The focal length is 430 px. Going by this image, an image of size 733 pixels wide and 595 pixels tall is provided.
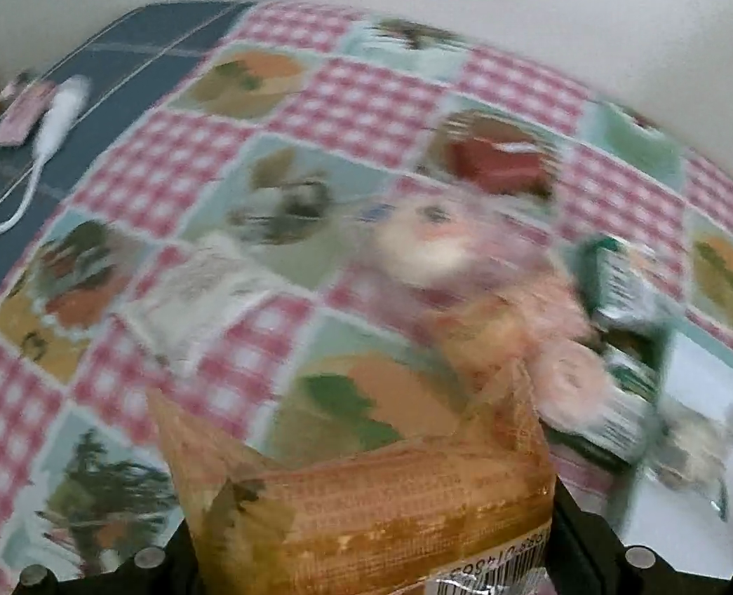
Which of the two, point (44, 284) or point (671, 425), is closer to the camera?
point (671, 425)

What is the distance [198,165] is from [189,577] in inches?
12.30

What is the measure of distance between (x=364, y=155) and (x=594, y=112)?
236 millimetres

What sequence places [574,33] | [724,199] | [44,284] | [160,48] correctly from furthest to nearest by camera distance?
[160,48] > [574,33] > [724,199] > [44,284]

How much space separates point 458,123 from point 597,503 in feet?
1.018

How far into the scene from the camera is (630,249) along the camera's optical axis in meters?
0.259

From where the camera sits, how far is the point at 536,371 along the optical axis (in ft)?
0.672

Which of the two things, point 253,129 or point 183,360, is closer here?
point 183,360

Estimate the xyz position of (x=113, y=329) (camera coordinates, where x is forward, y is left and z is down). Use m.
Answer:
(0.246, 0.165, 0.015)

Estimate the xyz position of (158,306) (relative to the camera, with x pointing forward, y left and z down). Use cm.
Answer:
(23.3, 12.2, 0.2)

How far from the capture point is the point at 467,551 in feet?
0.247

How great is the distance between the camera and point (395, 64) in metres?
0.377

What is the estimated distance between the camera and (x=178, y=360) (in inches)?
8.85

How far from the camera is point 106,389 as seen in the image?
22.6cm

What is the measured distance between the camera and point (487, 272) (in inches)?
9.48

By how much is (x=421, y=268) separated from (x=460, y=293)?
0.029 metres

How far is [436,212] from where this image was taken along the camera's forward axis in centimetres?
24.1

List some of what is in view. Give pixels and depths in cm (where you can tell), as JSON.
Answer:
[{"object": "white packet", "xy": [203, 299], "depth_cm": 23.7}, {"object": "pale packet", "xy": [691, 457], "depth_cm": 19.3}, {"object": "clear wrapper", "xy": [379, 537]}, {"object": "red snack", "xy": [494, 159], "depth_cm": 29.4}]
